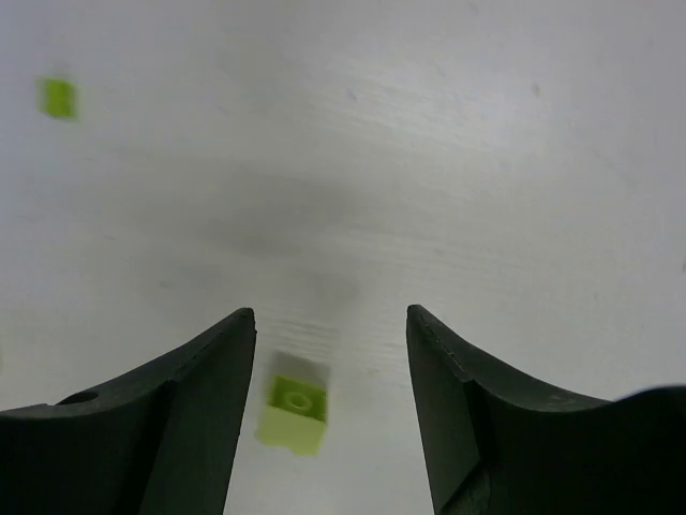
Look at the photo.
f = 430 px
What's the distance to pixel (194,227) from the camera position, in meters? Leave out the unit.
0.205
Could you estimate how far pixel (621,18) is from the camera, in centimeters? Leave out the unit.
18.7
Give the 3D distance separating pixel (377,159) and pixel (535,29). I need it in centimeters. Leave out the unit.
9.0
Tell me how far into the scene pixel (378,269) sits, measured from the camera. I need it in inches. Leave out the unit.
8.4
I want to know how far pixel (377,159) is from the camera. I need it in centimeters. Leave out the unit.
19.9
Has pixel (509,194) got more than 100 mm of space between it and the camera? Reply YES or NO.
YES
